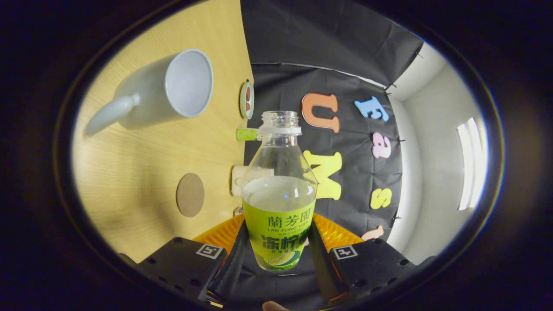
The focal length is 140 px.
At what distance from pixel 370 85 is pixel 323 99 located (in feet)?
2.196

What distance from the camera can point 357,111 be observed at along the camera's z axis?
92.2cm

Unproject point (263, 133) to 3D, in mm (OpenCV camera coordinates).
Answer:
(-13, -22, 105)

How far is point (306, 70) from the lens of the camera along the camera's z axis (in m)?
0.882

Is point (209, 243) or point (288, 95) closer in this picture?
point (209, 243)

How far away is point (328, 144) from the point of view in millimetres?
871

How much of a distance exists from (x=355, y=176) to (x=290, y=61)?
1.101 metres

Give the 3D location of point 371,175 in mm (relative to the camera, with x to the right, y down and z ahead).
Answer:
(697, 148, 890)

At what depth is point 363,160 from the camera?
89.3 cm

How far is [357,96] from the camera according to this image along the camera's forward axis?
3.062 feet

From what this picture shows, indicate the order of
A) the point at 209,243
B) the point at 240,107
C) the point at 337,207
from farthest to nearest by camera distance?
the point at 337,207 → the point at 240,107 → the point at 209,243

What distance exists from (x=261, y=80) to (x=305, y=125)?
1.629 feet

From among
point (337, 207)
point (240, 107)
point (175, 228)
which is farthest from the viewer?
point (337, 207)

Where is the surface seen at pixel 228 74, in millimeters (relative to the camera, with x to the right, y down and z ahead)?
(-202, -375, 418)

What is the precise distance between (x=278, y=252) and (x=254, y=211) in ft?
0.195

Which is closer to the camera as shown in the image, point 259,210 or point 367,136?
point 259,210

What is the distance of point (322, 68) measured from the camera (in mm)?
876

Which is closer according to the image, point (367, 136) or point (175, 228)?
point (175, 228)

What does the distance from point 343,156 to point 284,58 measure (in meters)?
0.952

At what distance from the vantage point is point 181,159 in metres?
0.245

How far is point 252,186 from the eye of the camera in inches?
3.92

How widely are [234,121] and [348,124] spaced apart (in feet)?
2.525

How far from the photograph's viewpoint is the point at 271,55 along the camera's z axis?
2.450ft
